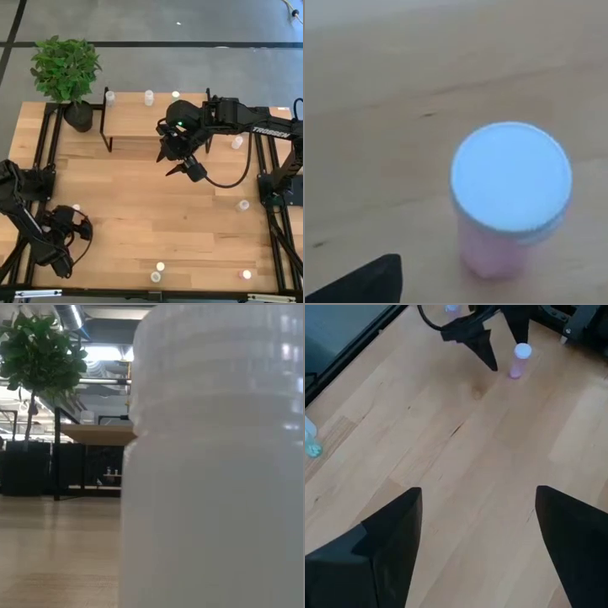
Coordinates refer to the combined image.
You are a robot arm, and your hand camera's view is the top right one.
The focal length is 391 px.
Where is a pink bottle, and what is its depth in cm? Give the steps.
Location: (506, 202)
Edges: (456, 206), (571, 190)
Apparent size = √((571 − 456)² + (206 − 190)²) = 116 px
Actual size ≈ 2.5 cm
Distance = focal length × actual size / apparent size = 391 × 2.5 / 116 = 8.4 cm
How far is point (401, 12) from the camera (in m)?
0.185
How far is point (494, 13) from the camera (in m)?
0.187
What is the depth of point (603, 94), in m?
0.172
